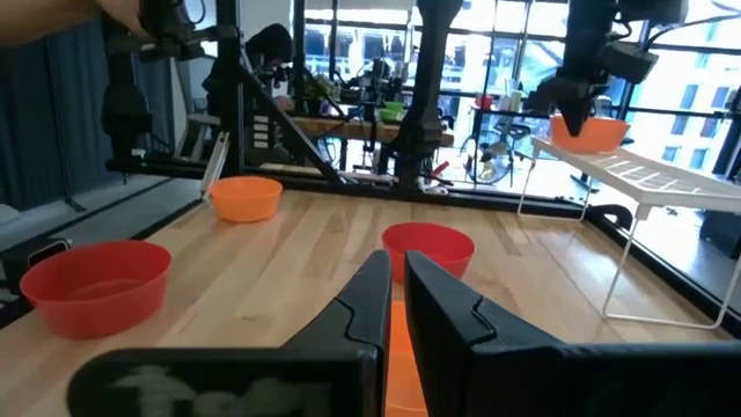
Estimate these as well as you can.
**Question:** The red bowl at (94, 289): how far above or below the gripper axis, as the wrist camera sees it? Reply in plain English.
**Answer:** That's 16.4 cm down, gripper frame.

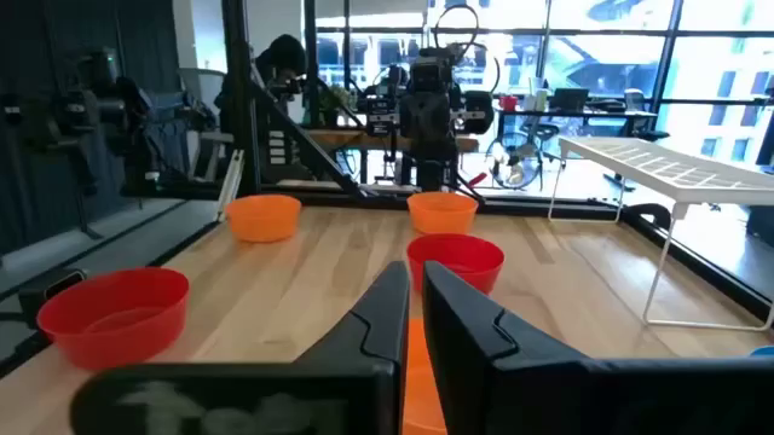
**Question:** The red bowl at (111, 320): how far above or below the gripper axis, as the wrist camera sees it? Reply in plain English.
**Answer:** That's 18.5 cm down, gripper frame.

